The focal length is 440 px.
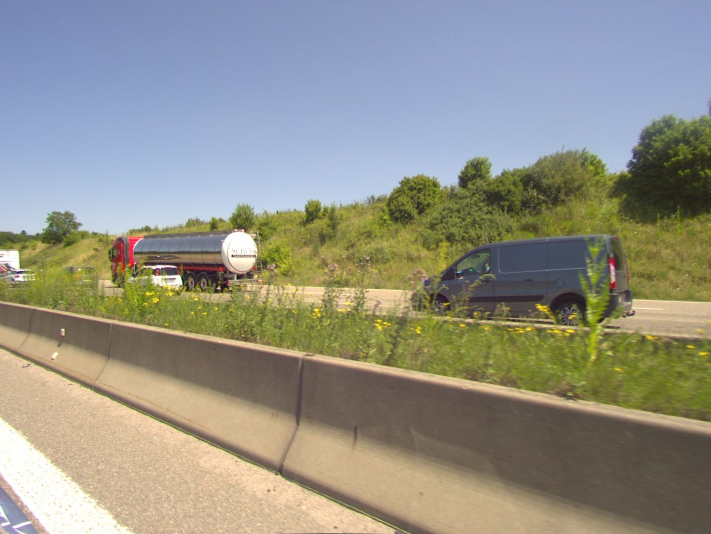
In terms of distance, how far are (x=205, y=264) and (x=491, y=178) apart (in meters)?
22.4

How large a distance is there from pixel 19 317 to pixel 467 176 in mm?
31715

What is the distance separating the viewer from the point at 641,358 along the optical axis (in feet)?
9.84

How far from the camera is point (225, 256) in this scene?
2350 centimetres

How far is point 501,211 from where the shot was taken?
30823mm

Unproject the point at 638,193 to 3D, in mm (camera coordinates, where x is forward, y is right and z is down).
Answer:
(27584, 17107, -4335)

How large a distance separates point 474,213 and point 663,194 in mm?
10737

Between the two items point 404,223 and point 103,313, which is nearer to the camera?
point 103,313

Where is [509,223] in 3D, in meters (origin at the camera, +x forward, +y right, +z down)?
(29.52, 10.03, -2.77)

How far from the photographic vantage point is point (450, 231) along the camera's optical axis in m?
31.4

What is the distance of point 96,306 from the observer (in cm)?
737

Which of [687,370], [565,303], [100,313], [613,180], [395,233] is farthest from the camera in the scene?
[395,233]

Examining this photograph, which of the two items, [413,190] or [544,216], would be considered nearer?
[544,216]

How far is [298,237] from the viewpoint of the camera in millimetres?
42521

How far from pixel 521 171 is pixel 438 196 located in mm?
7594

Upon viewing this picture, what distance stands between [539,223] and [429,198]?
10.8 m

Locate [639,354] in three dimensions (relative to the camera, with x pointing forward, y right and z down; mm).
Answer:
(2566, 1596, 478)

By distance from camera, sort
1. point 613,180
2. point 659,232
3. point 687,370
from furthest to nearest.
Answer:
point 613,180 → point 659,232 → point 687,370

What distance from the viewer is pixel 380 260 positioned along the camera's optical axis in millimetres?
32541

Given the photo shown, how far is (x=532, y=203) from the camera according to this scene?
30129mm

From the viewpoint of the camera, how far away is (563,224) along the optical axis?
1082 inches

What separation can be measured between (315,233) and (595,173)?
23702 mm

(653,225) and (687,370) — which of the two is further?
(653,225)
